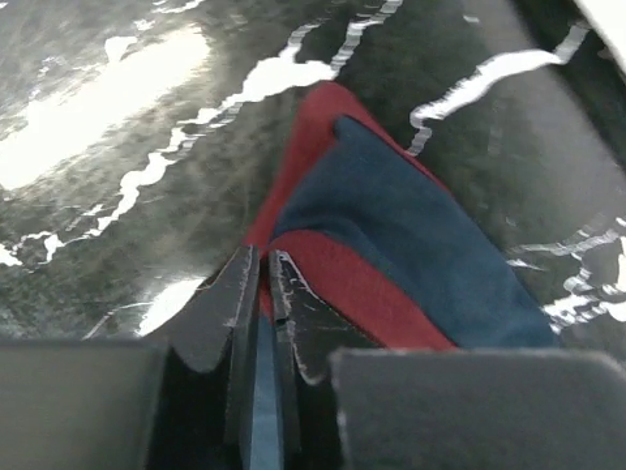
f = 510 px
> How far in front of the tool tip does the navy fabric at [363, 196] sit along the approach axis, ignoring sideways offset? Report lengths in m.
0.029 m.
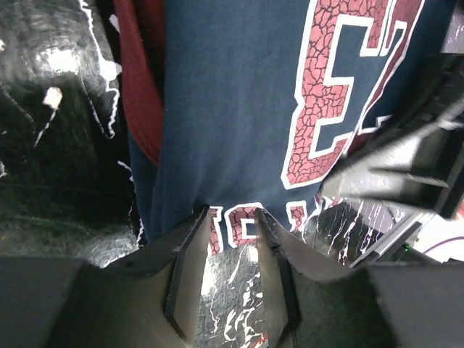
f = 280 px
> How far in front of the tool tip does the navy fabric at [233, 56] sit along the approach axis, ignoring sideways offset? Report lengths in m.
0.020 m.
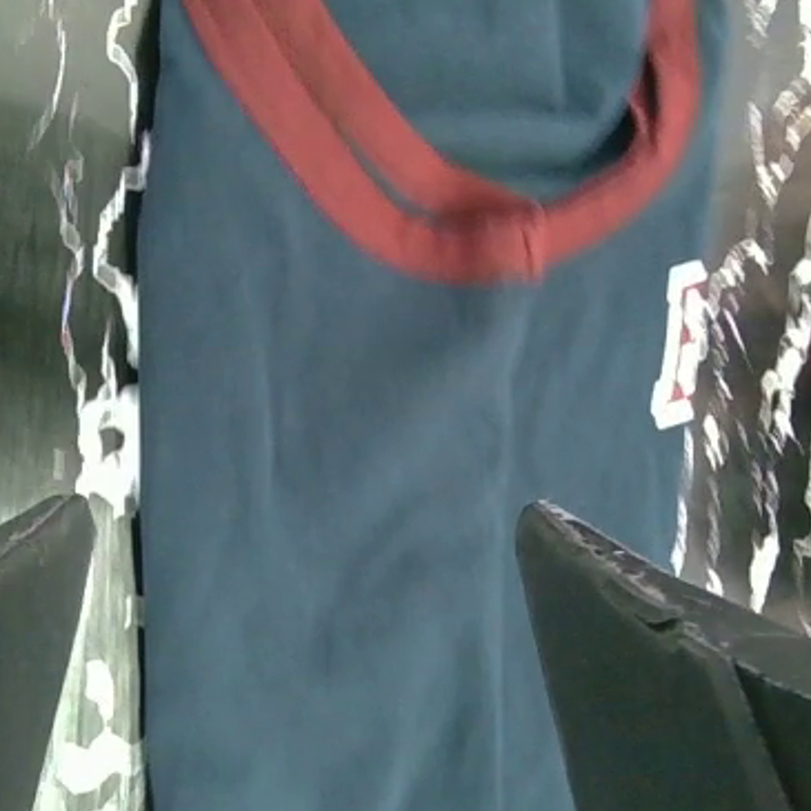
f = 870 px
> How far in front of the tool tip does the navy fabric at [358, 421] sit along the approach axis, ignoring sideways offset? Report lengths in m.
0.085 m.
